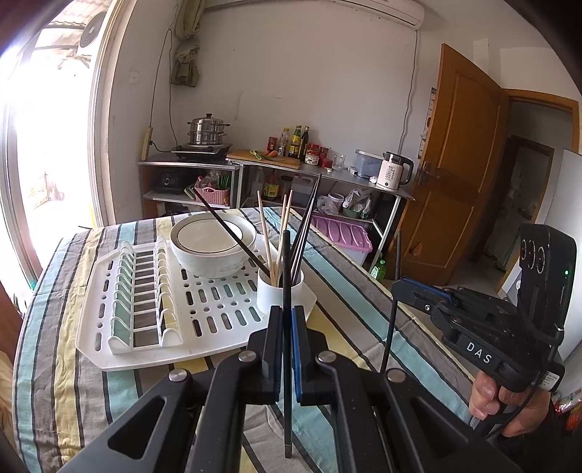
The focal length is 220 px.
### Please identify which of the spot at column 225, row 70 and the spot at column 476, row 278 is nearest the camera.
spot at column 225, row 70

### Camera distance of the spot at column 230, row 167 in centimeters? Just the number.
120

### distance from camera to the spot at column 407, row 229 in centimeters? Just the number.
147

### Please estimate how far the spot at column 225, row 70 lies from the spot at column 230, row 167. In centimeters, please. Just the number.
93

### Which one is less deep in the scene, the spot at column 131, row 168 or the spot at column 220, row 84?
spot at column 131, row 168

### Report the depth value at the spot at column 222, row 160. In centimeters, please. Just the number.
129

